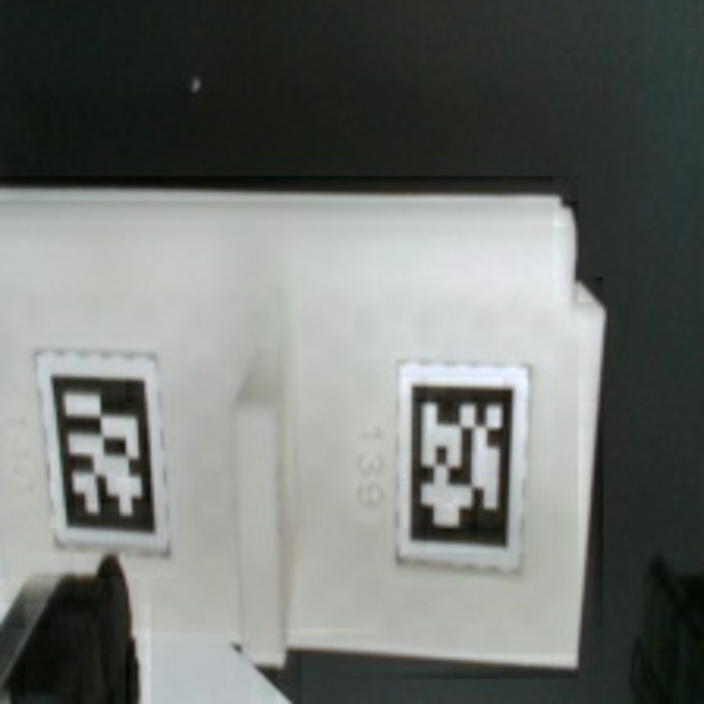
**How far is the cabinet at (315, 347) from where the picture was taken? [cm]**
Roughly 9.8 cm from the viewpoint.

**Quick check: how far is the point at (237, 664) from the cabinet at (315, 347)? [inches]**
The distance is about 2.2 in.

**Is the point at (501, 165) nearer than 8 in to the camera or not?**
Yes

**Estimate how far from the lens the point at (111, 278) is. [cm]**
Roughly 9.8 cm from the viewpoint.

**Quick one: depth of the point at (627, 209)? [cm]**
10.1 cm, roughly.

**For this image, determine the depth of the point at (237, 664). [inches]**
The point at (237, 664) sits about 4.9 in away.

